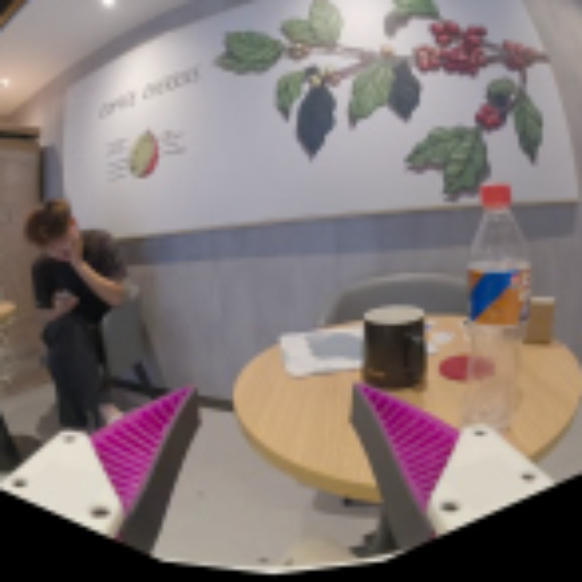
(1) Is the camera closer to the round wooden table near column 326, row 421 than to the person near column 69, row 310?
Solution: Yes
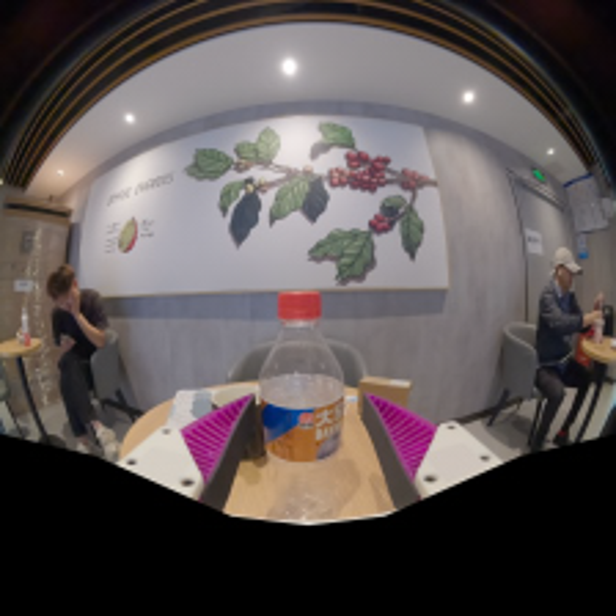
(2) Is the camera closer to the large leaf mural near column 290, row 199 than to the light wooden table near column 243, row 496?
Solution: No
